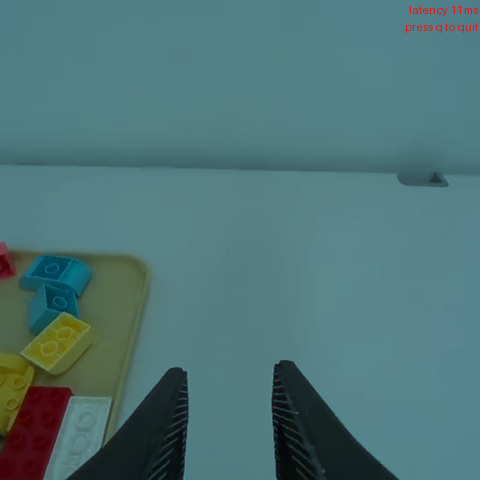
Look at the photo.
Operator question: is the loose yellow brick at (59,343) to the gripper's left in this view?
yep
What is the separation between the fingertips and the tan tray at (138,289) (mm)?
306
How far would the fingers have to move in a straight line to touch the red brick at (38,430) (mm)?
238
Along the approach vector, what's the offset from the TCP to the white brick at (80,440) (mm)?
112
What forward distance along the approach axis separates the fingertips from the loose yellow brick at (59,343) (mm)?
179
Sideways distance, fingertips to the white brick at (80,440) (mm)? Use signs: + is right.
-105
